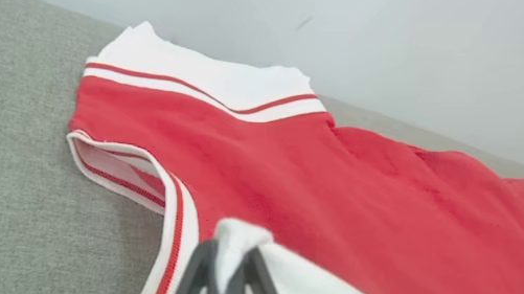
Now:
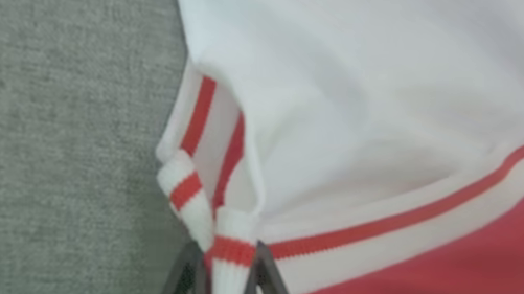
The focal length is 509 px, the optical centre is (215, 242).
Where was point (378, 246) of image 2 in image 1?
out of view
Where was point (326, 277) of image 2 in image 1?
out of view
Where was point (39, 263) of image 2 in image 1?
out of view
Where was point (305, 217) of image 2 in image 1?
out of view
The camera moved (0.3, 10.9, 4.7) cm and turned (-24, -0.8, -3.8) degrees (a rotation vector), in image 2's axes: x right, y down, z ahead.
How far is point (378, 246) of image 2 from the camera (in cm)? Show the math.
Match in image 1: out of view, so can't triangulate
Depth by eye ~ 13.2 cm
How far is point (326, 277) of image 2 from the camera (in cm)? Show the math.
Match in image 1: out of view, so can't triangulate
Depth by eye ~ 12.8 cm
